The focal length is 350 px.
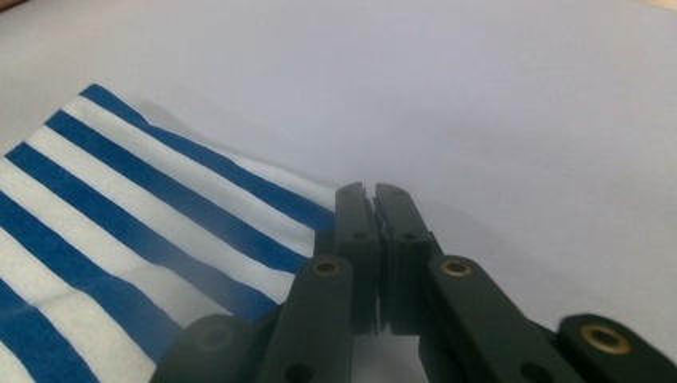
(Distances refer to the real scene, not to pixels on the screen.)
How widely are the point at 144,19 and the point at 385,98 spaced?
0.17m

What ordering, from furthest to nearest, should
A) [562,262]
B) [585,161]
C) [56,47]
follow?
[56,47], [585,161], [562,262]

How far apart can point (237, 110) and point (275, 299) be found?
10.4 centimetres

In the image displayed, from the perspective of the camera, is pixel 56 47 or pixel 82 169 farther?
pixel 56 47

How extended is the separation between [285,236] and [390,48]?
0.12 metres

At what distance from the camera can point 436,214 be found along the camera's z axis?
0.12m

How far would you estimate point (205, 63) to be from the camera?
19.1 cm

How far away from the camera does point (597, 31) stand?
0.18 m

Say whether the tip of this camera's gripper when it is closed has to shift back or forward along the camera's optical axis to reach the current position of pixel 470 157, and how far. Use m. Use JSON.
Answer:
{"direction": "forward", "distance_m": 0.027}

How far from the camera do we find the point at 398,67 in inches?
6.86

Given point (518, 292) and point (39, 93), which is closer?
point (518, 292)

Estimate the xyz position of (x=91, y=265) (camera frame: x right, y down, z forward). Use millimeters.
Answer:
(-77, 24, 108)

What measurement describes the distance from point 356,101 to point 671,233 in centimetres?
12.6

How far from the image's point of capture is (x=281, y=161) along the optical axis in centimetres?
14.6

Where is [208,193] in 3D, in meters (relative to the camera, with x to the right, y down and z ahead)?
(-0.051, 0.001, 0.137)

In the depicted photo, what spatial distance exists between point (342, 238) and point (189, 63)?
16.4 cm

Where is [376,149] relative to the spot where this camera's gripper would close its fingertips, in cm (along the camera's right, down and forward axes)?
(0.7, -2.4, 3.3)

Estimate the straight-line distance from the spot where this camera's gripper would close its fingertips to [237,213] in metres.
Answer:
0.05

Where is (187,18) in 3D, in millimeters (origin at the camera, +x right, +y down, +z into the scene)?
(-96, -110, 220)

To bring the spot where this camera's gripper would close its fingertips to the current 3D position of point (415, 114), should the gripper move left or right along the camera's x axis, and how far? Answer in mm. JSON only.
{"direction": "right", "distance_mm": 26}

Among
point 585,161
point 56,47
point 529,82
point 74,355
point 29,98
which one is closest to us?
point 74,355

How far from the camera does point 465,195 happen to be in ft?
0.42

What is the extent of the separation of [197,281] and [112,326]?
0.02m

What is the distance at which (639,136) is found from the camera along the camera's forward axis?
0.453 ft

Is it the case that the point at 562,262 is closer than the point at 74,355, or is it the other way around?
the point at 74,355

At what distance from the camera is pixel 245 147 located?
153 millimetres

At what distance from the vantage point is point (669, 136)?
13.7 cm
